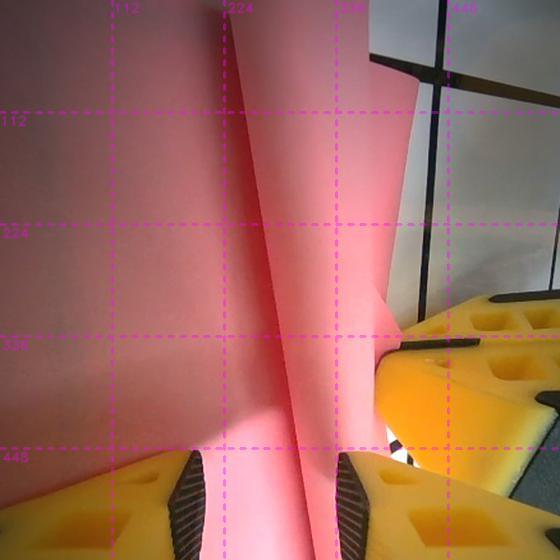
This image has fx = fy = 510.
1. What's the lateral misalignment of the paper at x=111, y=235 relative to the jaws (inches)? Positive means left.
+1
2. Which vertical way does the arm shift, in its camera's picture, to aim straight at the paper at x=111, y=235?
up
